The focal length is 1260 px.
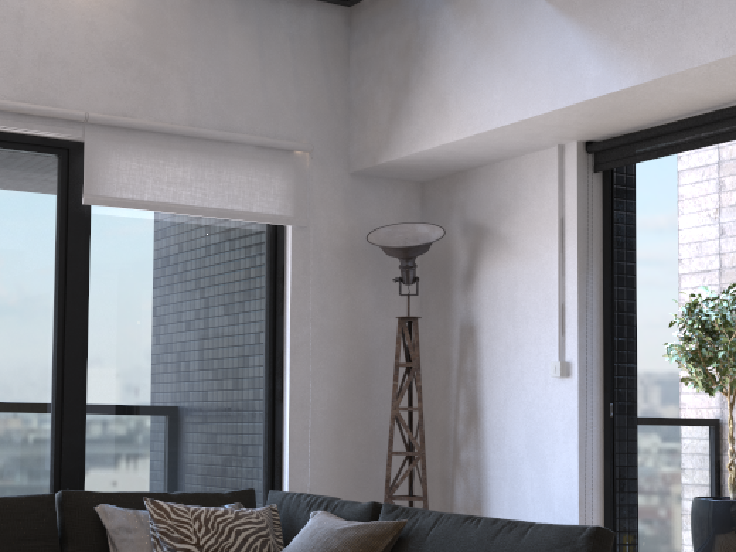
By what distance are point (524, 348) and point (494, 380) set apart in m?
0.22

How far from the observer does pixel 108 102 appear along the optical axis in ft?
16.3

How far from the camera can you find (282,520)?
438 cm

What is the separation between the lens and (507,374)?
5.21m

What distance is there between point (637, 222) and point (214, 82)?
3945cm

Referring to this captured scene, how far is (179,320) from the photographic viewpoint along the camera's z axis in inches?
202

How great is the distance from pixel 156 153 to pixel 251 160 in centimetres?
44

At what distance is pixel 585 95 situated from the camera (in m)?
4.40

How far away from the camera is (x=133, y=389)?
16.4 ft

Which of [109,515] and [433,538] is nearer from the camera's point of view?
[433,538]

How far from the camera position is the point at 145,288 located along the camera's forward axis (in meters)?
5.06

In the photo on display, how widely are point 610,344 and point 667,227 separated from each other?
3946 cm

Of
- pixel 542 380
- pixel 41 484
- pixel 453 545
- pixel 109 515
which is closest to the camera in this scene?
pixel 453 545

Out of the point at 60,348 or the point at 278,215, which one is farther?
the point at 278,215

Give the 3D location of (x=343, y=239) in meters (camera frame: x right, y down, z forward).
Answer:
(-0.11, -0.16, 5.53)

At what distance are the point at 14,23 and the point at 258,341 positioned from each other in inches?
64.5

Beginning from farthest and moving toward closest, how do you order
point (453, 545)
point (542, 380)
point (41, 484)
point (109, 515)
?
point (542, 380) > point (41, 484) > point (109, 515) > point (453, 545)

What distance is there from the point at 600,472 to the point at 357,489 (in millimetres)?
1094

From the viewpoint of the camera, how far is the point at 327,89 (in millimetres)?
5559

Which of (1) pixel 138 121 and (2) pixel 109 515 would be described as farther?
(1) pixel 138 121

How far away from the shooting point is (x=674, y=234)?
4325cm

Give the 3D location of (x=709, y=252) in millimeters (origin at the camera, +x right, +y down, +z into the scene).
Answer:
(2226, -146, 8541)

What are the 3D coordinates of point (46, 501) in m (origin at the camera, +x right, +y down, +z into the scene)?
(-1.10, 0.77, 4.18)
